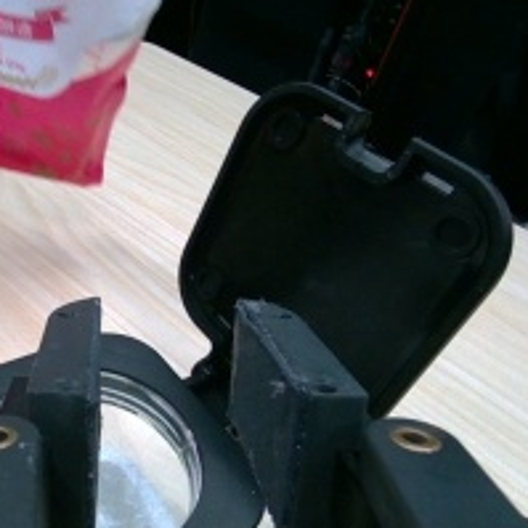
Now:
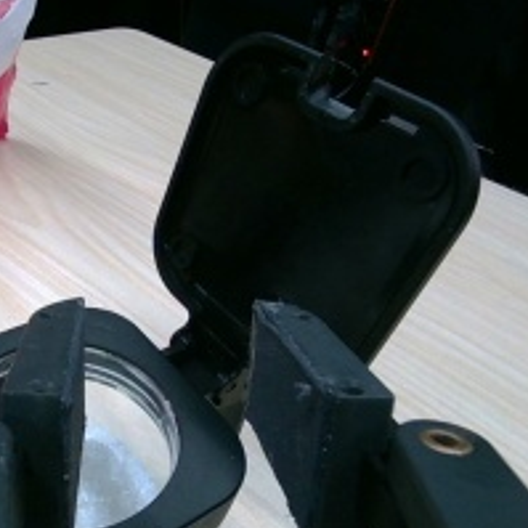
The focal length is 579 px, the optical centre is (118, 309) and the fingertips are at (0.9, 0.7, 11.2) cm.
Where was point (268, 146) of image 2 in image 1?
[301, 190]
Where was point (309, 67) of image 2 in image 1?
[348, 120]
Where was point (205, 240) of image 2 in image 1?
[231, 274]
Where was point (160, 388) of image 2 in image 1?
[181, 418]
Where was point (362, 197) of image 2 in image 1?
[394, 249]
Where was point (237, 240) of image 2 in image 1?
[264, 277]
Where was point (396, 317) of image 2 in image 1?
[423, 365]
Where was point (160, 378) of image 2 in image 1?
[181, 407]
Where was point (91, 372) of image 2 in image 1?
[113, 398]
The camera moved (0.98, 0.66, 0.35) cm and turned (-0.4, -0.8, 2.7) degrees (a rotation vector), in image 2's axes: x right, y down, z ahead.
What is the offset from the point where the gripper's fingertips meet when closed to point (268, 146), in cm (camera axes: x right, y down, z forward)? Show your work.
Match in image 1: (301, 190)
Lens distortion: small
Without the rotation = (301, 190) rotated by (0.4, 0.8, -2.7) degrees = (304, 177)
Disparity in x = 304 - 268 = 36 px
Pixels from centre = 304 - 118 = 186 px
Depth = (focal length × move right - pixels from centre × move ahead) / disparity = (579 × 0.98 - 186 × 0.35) / 36 = (567.42 - 65.1) / 36 = 502.32 / 36 = 14.0 cm
Right of the camera = (x - centre x) × depth / focal length = (268 - 118) × 14.0 / 579 = 3.6 cm
Down from the camera = (y - centre y) × depth / focal length = (146 - 309) × 14.0 / 579 = -3.9 cm
Offset = (right, down, depth) - fingertips = (3.6, -3.9, 14.0) - (0.9, 0.7, 11.2) = (2.7, -4.6, 2.8) cm
Is that point where the fingertips would close? no
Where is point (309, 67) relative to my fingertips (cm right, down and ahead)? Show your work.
Match in image 1: (348, 120)
Lens distortion: small
Without the rotation = (348, 120) rotated by (0.4, 0.8, -2.7) degrees = (349, 104)
Disparity in x = 349 - 309 = 40 px
Pixels from centre = 349 - 118 = 231 px
Depth = (focal length × move right - pixels from centre × move ahead) / disparity = (579 × 0.98 - 231 × 0.35) / 40 = (567.42 - 80.85) / 40 = 486.57 / 40 = 12.2 cm
Right of the camera = (x - centre x) × depth / focal length = (309 - 118) × 12.2 / 579 = 4.0 cm
Down from the camera = (y - centre y) × depth / focal length = (67 - 309) × 12.2 / 579 = -5.1 cm
Offset = (right, down, depth) - fingertips = (4.0, -5.1, 12.2) - (0.9, 0.7, 11.2) = (3.1, -5.8, 1.0) cm
Is that point where the fingertips would close? no
